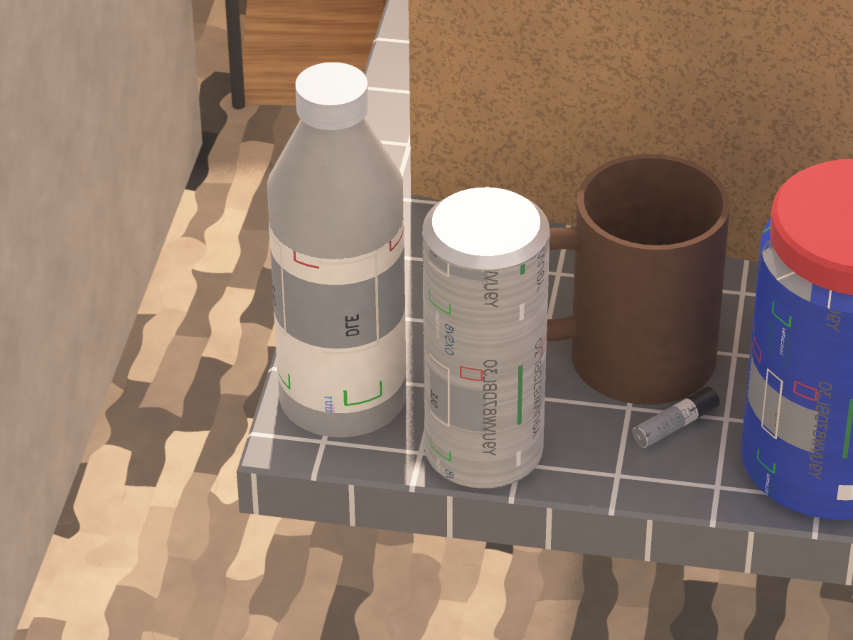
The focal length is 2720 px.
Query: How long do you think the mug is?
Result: Approximately 4.4 in
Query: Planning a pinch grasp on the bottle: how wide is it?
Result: Approximately 2.3 in
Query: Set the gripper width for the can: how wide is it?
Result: Approximately 2.1 in
